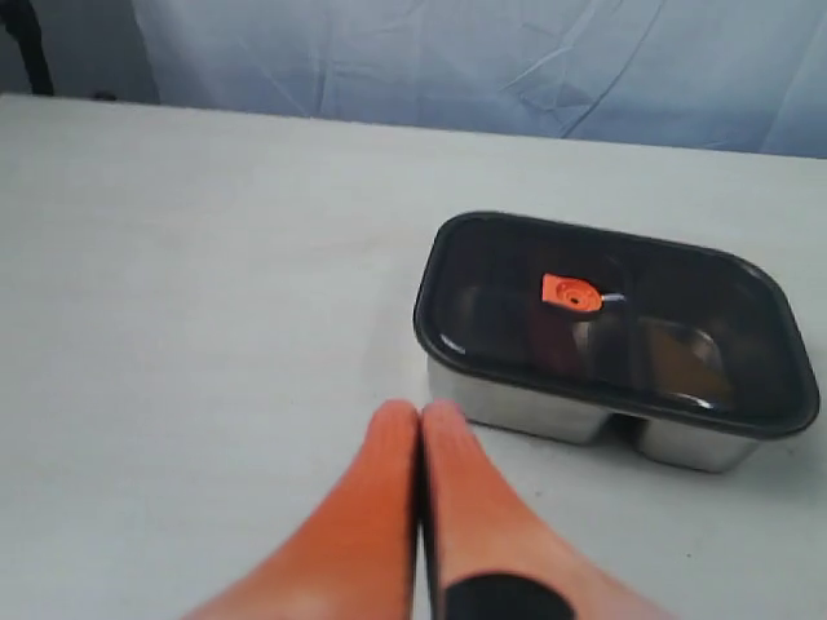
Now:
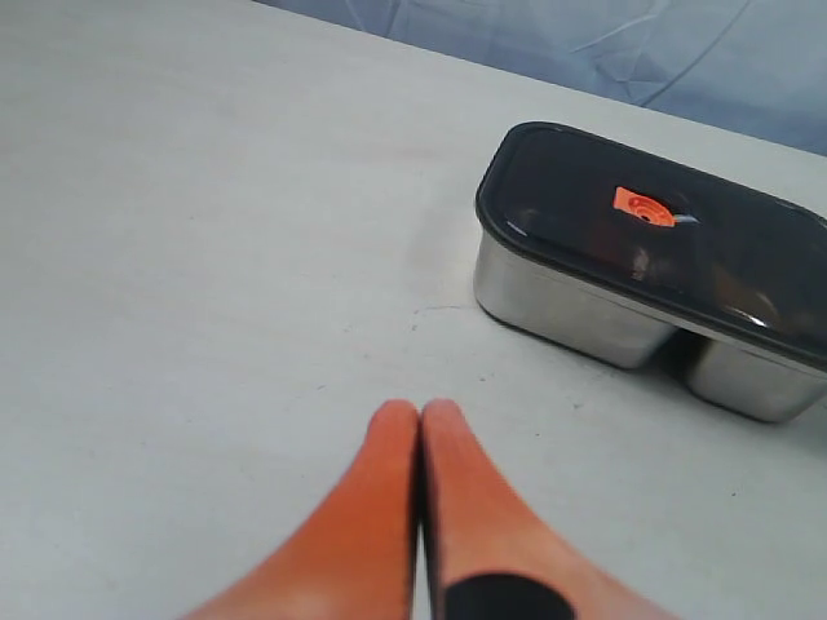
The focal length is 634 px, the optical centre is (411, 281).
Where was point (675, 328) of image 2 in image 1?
[613, 413]
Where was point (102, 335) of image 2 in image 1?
[88, 522]
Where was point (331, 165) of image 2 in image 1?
[280, 277]
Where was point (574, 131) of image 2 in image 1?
[499, 216]
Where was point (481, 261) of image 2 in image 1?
[430, 371]
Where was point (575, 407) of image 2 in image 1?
[538, 496]
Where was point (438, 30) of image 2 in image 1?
[366, 91]
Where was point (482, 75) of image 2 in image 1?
[413, 137]
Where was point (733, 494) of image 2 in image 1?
[690, 556]
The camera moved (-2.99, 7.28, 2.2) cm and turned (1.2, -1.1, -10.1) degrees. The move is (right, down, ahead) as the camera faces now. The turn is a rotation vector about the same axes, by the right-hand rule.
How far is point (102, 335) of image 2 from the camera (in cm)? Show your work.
In image 1: (88, 522)
Lens distortion: small
With the camera's turn undone = (88, 522) rotated by (-1.2, 1.1, 10.1) degrees = (63, 475)
Disparity in y = 475 - 335 = 140 px
Pixels from centre = 475 - 281 = 194 px
Depth = (focal length * move down - pixels from centre * move ahead) / disparity = (634 * 7.28 - 194 * 2.2) / 140 = (4615.52 - 426.8) / 140 = 4188.72 / 140 = 29.9 cm
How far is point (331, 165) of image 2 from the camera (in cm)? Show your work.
In image 1: (280, 277)
Lens distortion: small
With the camera's turn undone = (280, 277) rotated by (-1.2, 1.1, 10.1) degrees = (294, 268)
Disparity in y = 268 - 165 = 103 px
Pixels from centre = 268 - 281 = -13 px
Depth = (focal length * move down - pixels from centre * move ahead) / disparity = (634 * 7.28 - (-13) * 2.2) / 103 = (4615.52 - (-28.6)) / 103 = 4644.12 / 103 = 45.1 cm
